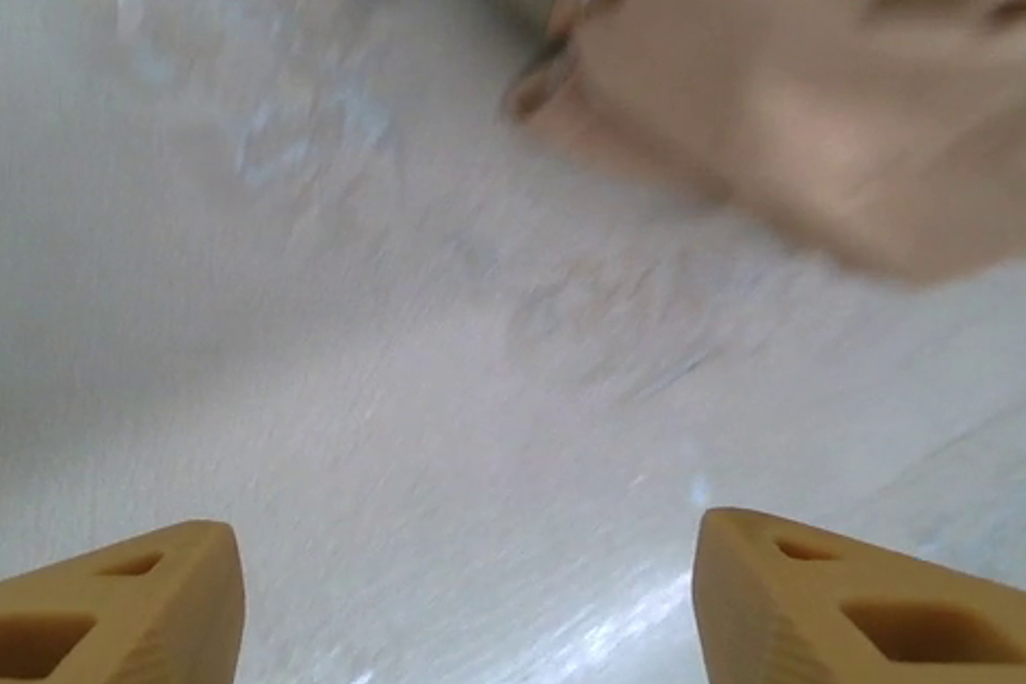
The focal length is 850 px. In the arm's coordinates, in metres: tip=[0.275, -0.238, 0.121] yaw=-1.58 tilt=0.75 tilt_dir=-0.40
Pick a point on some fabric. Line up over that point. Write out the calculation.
Fabric: at (869, 20)
Spot straight below the gripper: (302, 491)
Error right in the picture ≈ 0.070 m
Error up in the picture ≈ 0.080 m
Picture right, in the arm's axes = (cos(yaw), sin(yaw)) = (cos(-1.58), sin(-1.58)) = (-0.009, -1.000)
Picture up, in the arm's axes = (-sin(yaw), cos(yaw)) = (1.000, -0.009)
Move = error right * picture right + error up * picture up = 0.070 * (-0.009, -1.000) + 0.080 * (1.000, -0.009) = (0.079, -0.071) m
New position = tip + move = (0.275, -0.238) + (0.079, -0.071) = (0.354, -0.309) m
Distance to move = sqrt(0.079^2 + (-0.071)^2) = 0.106 m
Already lined up (within 0.02 m)? 0.106 >= 0.02, so no
